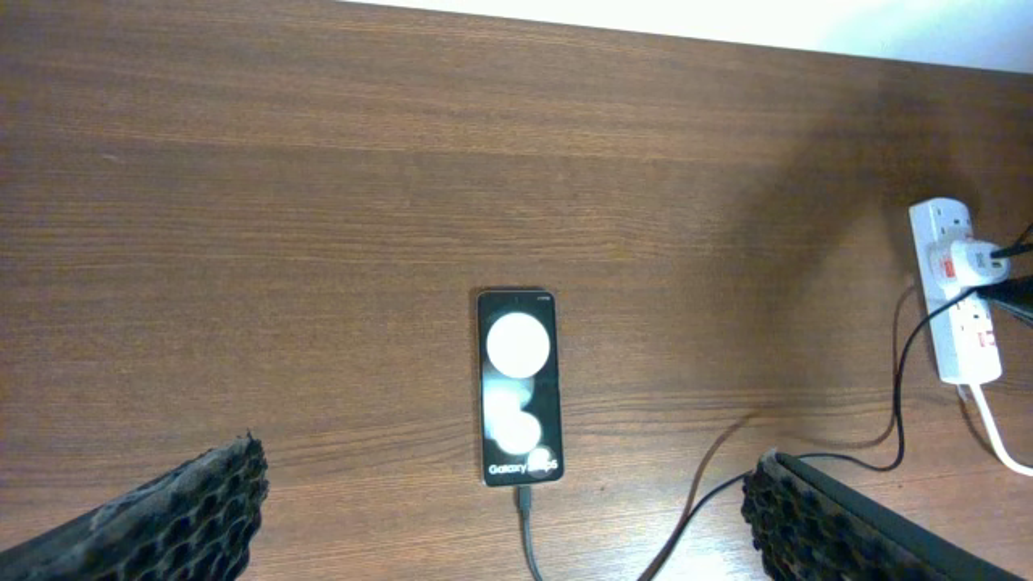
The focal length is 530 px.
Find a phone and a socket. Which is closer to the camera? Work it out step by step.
Phone: at (522, 430), depth ≈ 44.9 cm
Socket: at (941, 220), depth ≈ 58.8 cm
Compare the depths: 44.9 < 58.8
Closer: phone
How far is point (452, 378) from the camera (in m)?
0.450
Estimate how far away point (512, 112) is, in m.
0.512
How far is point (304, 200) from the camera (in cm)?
44.8
